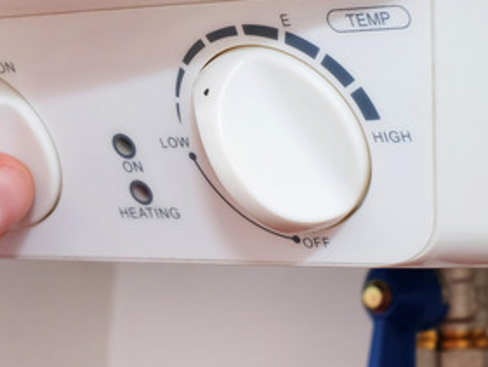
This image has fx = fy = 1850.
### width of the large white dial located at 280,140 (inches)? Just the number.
1.8

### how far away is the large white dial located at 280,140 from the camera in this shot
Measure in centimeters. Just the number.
40.9

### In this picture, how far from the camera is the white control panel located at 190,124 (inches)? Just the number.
16.7

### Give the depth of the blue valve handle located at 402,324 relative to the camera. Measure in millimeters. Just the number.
594

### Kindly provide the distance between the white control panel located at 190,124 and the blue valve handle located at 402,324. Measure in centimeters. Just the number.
19.7

